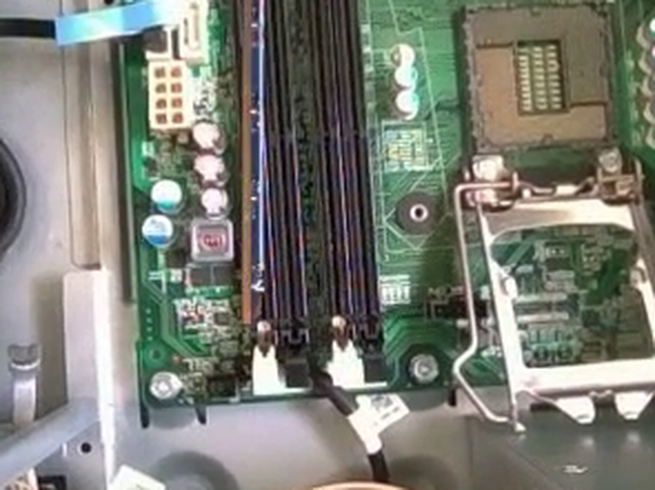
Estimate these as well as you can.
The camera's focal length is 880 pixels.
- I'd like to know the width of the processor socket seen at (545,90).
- ~1.6 inches.
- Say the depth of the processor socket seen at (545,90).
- ~9.9 inches.
